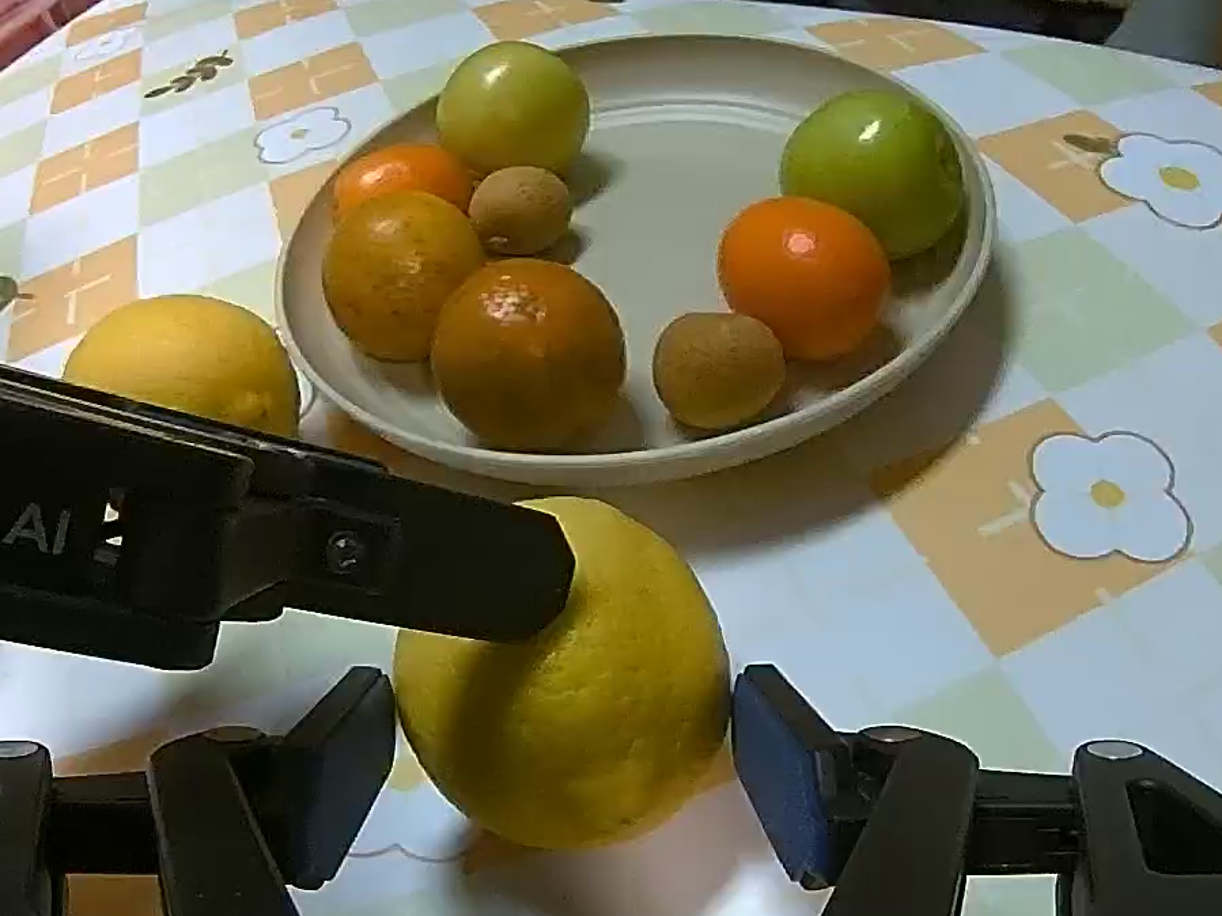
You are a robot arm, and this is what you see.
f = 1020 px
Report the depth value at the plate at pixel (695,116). 0.324 m or so.
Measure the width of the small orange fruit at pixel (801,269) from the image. It measures about 0.042 m.
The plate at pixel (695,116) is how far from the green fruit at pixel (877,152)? Straight line: 0.102 m.
